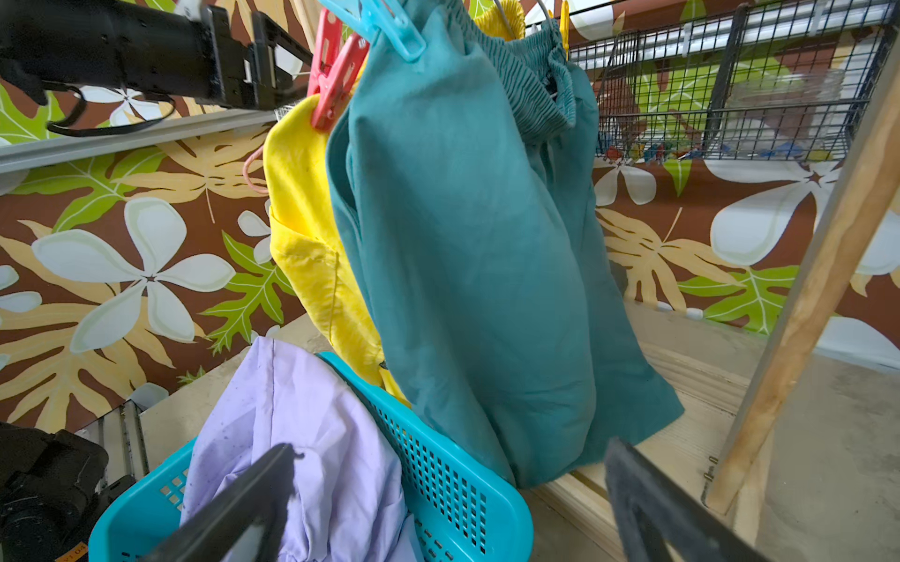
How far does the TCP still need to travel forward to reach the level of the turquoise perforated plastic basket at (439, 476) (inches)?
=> Roughly 5.4 inches
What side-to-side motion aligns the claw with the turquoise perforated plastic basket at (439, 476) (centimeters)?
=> Left 1.1 centimeters
